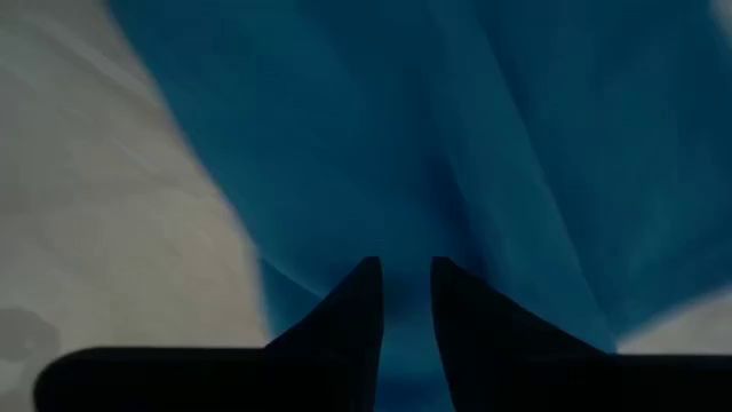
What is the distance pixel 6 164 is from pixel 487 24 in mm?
247

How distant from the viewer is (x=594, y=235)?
0.12 metres

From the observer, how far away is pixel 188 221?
17.5 cm

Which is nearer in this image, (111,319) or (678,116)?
(678,116)

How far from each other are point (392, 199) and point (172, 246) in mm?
116

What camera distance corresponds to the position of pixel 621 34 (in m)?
0.11

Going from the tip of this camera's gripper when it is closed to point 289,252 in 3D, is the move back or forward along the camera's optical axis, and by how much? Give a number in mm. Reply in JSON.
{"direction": "forward", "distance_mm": 38}

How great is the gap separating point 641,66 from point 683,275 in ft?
0.23

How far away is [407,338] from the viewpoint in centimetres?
14.0

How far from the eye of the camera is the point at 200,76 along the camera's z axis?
14.0 cm

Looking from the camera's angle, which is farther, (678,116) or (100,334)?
(100,334)

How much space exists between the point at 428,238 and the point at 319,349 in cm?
8.2

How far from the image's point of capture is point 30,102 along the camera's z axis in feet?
0.61

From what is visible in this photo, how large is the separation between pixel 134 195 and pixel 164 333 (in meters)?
0.07

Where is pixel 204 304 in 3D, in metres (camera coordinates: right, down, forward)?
(-0.080, 0.047, 0.181)

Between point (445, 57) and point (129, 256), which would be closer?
point (445, 57)

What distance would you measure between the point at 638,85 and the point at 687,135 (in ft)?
0.07

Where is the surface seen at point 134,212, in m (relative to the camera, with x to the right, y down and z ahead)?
(-0.115, 0.002, 0.181)

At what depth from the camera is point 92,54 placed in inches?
6.79

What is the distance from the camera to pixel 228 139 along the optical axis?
0.470 feet

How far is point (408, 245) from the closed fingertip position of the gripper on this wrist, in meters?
0.03

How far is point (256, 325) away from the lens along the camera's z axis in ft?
0.58

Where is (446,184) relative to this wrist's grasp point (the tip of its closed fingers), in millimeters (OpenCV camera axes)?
(17, -27, 19)

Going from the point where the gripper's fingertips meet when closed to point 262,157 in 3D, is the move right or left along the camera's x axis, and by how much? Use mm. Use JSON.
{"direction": "left", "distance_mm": 51}

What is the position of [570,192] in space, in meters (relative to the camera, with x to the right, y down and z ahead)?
(0.067, -0.005, 0.122)
